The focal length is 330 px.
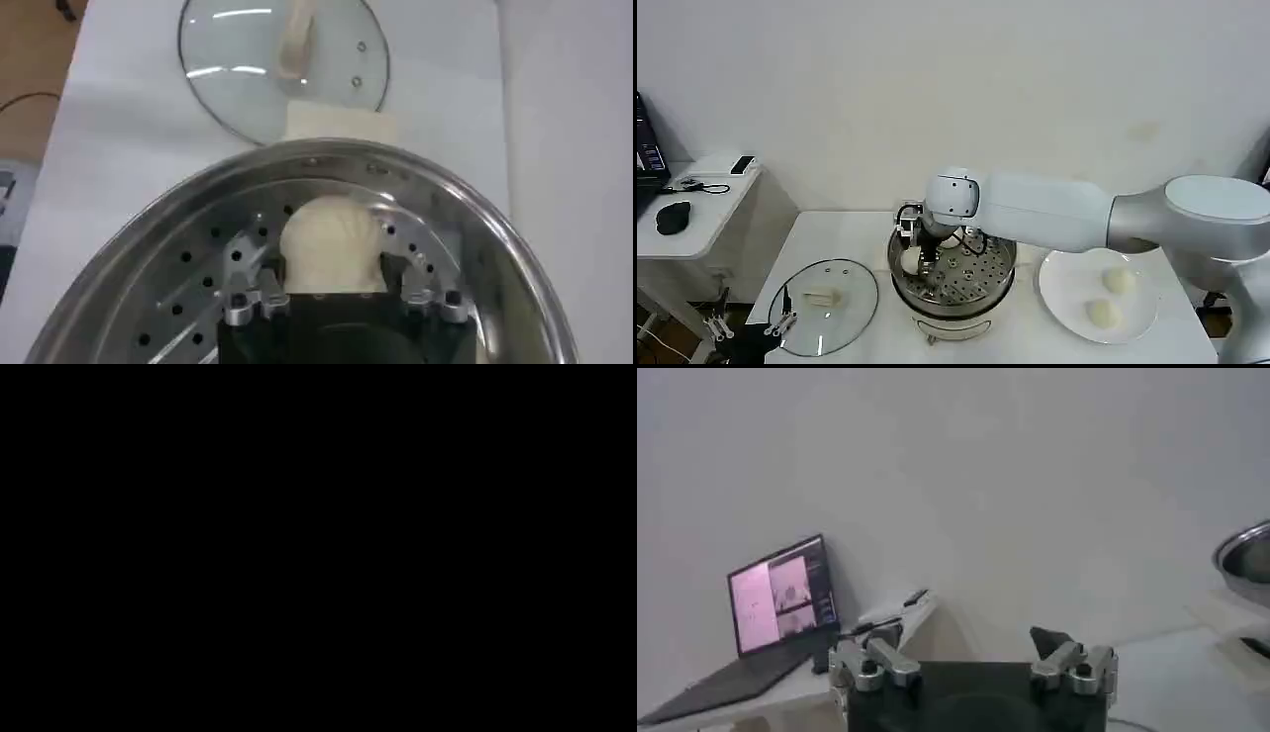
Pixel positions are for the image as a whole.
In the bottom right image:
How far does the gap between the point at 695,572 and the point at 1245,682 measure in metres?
1.27

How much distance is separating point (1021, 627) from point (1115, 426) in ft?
1.41

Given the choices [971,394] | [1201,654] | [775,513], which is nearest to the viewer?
[1201,654]

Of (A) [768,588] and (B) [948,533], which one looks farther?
(A) [768,588]

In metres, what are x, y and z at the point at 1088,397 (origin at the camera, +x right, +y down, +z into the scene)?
(0.239, -0.280, 0.578)

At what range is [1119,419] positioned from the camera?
57.0 centimetres

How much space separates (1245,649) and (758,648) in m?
0.99

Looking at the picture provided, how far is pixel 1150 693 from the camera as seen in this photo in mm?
496

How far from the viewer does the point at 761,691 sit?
55.7cm

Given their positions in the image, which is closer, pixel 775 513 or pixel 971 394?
pixel 971 394

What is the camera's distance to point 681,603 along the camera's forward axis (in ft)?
3.43

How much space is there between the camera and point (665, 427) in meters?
0.93

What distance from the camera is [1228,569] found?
1.122 feet

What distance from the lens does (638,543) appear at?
106.2 cm

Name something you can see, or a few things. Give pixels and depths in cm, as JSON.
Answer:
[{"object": "laptop", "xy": [779, 600], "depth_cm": 85.6}]

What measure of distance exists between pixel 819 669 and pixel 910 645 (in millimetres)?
283

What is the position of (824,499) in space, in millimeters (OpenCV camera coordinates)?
(-320, -133, 803)

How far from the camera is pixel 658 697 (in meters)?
1.19
